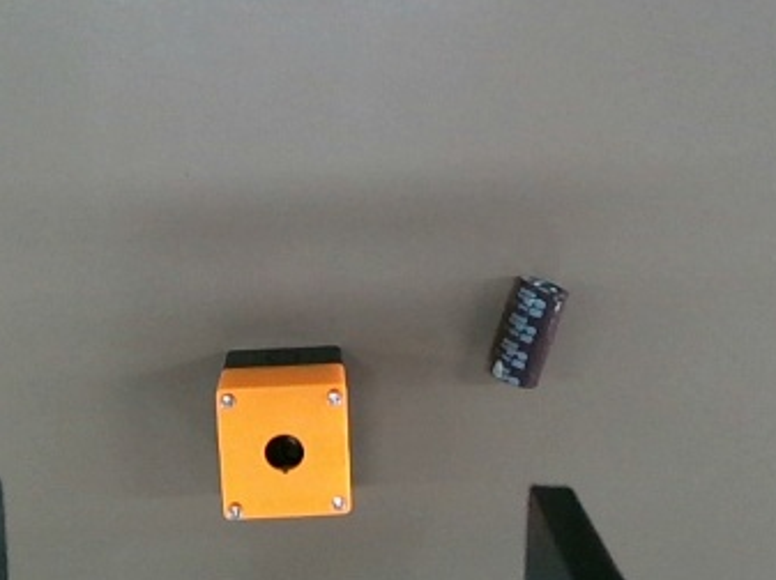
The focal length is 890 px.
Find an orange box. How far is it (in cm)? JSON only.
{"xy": [284, 397], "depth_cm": 49.1}
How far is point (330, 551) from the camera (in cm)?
57.3
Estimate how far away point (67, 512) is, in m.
0.563
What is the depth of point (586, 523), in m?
0.130
